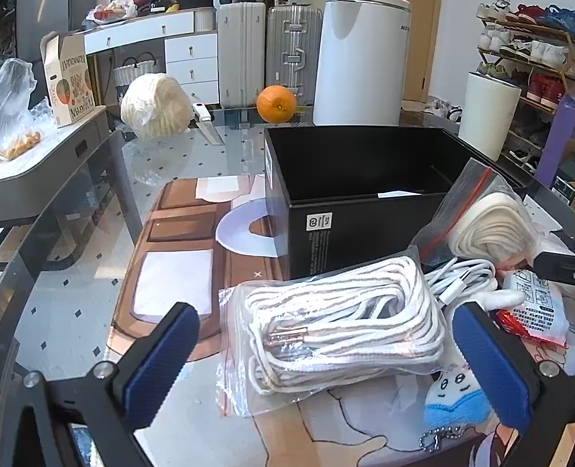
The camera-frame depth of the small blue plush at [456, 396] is 104mm.
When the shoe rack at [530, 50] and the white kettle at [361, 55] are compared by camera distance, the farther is the shoe rack.
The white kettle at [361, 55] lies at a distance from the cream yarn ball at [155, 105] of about 302mm.
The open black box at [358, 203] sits 147mm from the camera.
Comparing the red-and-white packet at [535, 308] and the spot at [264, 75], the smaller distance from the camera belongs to the red-and-white packet at [535, 308].
